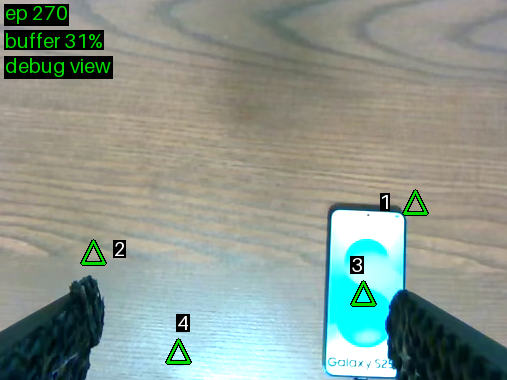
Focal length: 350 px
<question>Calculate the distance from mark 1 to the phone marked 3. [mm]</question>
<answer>Straight line: 105mm.</answer>
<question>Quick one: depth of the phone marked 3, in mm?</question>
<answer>Maybe 329mm.</answer>
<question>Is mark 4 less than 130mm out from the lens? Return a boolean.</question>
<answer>False</answer>
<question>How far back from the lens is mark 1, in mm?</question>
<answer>Depth: 348mm.</answer>
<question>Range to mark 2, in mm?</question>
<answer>Depth: 323mm.</answer>
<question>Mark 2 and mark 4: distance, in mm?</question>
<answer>I get 123mm.</answer>
